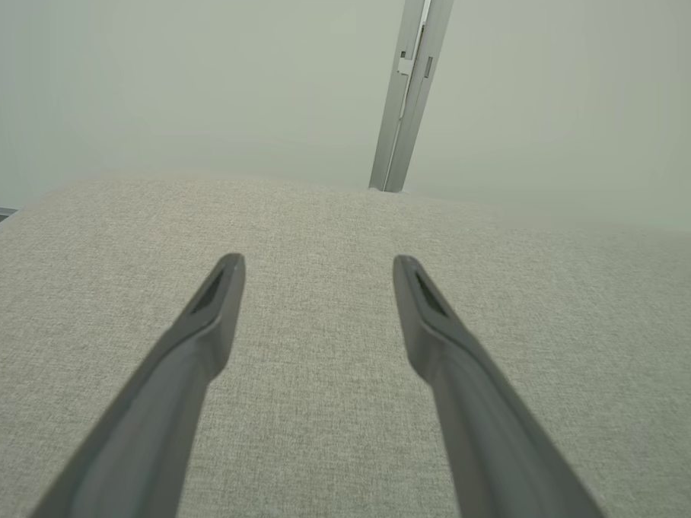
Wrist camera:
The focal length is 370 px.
- range the surface at (434, 7) to the surface at (686, 249): 500 millimeters
- dist the surface at (676, 466) to the surface at (590, 298): 140 millimeters
- front-most of the surface at (686, 249), the surface at (191, 148): the surface at (686, 249)
- the surface at (667, 96)/the surface at (434, 7) closer to camera: the surface at (434, 7)
- range to the surface at (430, 150): 750 millimeters
- depth to the surface at (590, 298): 328 millimeters
